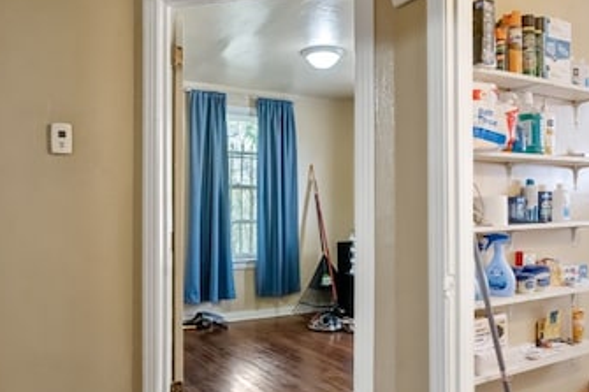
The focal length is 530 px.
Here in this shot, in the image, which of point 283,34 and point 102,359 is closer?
point 102,359

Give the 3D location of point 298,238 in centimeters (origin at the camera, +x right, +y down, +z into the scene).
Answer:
(4, 49, 601)

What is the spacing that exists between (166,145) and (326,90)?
3.99m

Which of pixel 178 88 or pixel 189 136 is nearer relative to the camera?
pixel 178 88

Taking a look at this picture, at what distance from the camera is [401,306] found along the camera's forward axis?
182cm

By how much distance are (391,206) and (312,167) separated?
14.3ft

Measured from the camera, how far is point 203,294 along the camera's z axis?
17.7 feet

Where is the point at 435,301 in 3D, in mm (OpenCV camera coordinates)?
(451, 342, 1684)

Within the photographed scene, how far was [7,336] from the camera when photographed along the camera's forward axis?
1.86 meters

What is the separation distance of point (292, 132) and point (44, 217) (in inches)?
165

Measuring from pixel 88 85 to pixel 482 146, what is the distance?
60.4 inches

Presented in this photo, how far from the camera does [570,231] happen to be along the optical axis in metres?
2.57

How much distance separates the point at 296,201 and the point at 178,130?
378 centimetres

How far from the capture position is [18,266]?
6.22 ft

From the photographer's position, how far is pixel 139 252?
6.93 feet

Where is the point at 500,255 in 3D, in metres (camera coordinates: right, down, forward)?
(0.83, 0.25, 2.14)

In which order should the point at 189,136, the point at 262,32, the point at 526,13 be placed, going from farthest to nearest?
1. the point at 189,136
2. the point at 262,32
3. the point at 526,13

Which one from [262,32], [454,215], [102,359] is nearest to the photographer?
[454,215]

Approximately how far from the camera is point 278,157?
230 inches

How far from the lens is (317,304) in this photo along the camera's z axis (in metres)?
6.07

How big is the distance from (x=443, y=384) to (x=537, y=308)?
0.97m

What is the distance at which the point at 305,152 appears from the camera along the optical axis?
618 cm

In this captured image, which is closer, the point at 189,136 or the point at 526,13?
the point at 526,13
